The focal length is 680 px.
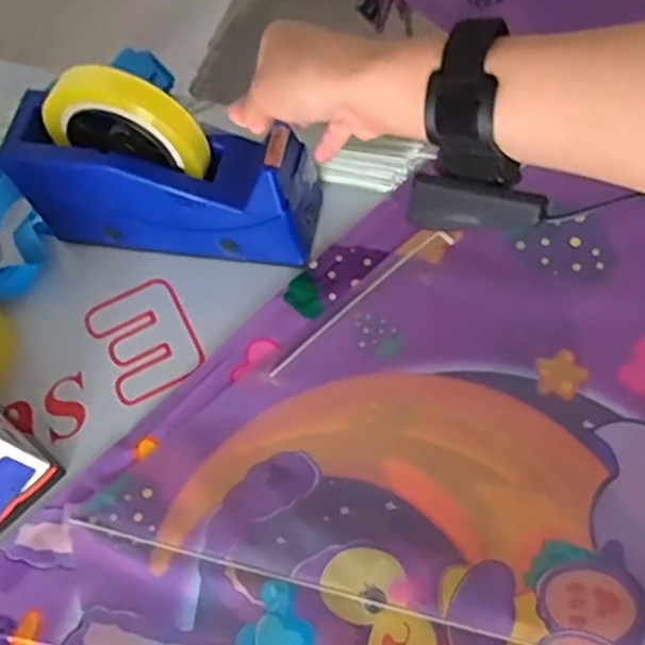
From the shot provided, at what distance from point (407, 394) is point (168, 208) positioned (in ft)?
0.698

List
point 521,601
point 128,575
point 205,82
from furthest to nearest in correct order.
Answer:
point 205,82 → point 128,575 → point 521,601

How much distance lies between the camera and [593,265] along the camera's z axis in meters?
0.501

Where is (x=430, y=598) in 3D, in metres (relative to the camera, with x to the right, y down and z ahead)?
(0.067, 0.173, 0.407)

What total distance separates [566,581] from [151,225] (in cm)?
38.5

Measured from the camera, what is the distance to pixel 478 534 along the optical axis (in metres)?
0.421

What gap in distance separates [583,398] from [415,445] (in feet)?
0.401

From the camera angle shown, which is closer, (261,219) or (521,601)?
(521,601)

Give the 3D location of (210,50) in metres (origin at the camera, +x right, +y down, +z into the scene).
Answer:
(-0.201, -0.500, 1.378)

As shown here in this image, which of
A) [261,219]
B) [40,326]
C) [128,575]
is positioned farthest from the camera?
[40,326]

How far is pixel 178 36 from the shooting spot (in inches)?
53.34

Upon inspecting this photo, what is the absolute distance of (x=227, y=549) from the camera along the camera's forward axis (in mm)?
441

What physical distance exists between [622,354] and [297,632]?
0.290 meters

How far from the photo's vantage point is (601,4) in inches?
27.27

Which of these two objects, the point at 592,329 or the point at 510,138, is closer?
the point at 510,138

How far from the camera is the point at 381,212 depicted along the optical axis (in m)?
0.545

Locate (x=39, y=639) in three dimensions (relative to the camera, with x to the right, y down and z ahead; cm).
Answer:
(-17.8, 20.2, 43.8)

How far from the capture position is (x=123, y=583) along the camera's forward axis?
445mm

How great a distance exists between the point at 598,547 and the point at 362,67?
31.3 cm

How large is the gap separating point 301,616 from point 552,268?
30.7 cm

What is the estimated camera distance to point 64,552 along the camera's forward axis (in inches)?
18.23

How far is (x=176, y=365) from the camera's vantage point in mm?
521

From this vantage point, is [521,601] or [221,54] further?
[221,54]
